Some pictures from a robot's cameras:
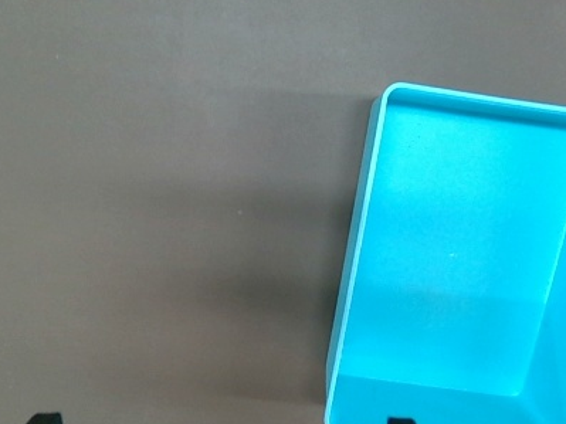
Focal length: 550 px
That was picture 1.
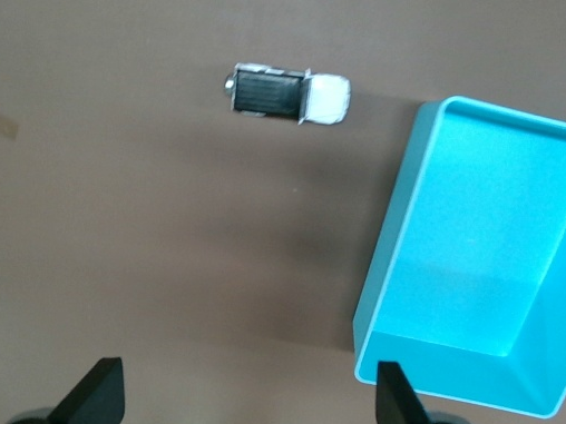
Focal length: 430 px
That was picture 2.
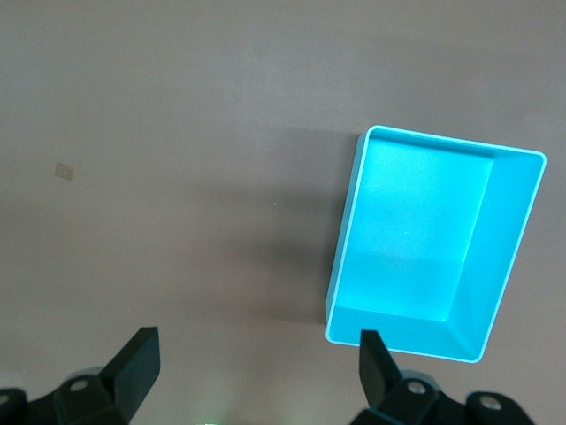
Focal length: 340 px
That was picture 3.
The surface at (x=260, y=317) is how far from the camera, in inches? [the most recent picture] I'd say 24.2 inches.
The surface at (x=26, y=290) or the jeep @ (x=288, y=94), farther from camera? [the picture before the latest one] The surface at (x=26, y=290) is farther.
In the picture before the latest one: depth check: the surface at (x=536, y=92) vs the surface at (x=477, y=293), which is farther The surface at (x=477, y=293).
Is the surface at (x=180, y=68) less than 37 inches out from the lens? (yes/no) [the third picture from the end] Yes.
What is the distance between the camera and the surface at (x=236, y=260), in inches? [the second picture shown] Its depth is about 21.7 inches.
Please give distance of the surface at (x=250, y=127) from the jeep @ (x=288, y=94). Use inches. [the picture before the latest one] My estimate is 2.8 inches.
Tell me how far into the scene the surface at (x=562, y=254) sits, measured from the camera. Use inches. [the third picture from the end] It's roughly 22.4 inches from the lens.
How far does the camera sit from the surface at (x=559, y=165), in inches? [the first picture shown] 21.9 inches, roughly.
